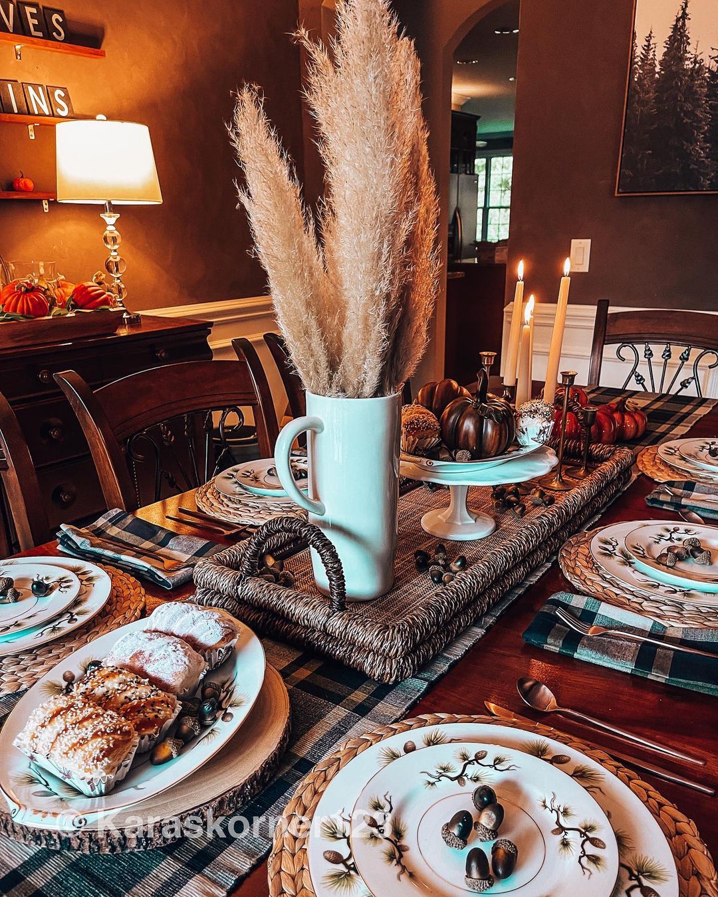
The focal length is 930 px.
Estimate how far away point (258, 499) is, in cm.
160.2
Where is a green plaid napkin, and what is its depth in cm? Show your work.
Location: (136, 540)
Edge pixels: (58, 531), (217, 551)
Apparent size = √((217 − 58)² + (551 − 531)²) = 160 px
Real size ≈ 24.6 cm
Distance = focal length × real size ÷ apparent size = 930 × 24.6 ÷ 160 = 143.0 cm
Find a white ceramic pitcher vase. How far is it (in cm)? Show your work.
Location: (350, 486)
Edge pixels: (338, 399), (364, 600)
Apparent size = √((364 − 338)² + (600 − 399)²) = 203 px
Real size ≈ 24.9 cm
Distance = focal length × real size ÷ apparent size = 930 × 24.9 ÷ 203 = 114.1 cm
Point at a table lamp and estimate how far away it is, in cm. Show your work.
Location: (107, 179)
Edge pixels: (98, 115), (133, 322)
Apparent size = √((133 − 98)² + (322 − 115)²) = 210 px
Real size ≈ 64.4 cm
Distance = focal length × real size ÷ apparent size = 930 × 64.4 ÷ 210 = 285.2 cm
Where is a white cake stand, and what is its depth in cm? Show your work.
Location: (459, 486)
Edge pixels: (422, 517), (554, 455)
Apparent size = √((554 − 422)² + (517 − 455)²) = 146 px
Real size ≈ 21.7 cm
Distance = focal length × real size ÷ apparent size = 930 × 21.7 ÷ 146 = 138.2 cm
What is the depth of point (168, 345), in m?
3.109
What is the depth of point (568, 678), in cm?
109.8
